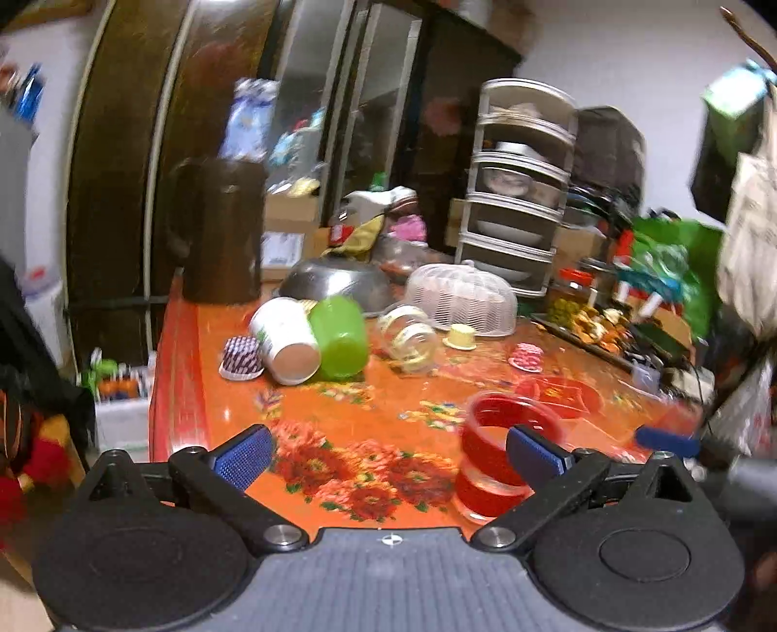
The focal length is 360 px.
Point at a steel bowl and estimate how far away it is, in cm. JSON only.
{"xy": [335, 285], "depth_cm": 61.4}
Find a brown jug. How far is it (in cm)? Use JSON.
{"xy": [218, 231], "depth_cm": 52.7}
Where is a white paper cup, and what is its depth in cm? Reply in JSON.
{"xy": [287, 340], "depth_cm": 34.0}
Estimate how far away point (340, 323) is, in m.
0.386
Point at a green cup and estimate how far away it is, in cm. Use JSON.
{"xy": [339, 335], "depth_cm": 37.1}
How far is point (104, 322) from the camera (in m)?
0.924
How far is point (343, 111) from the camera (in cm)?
111.5
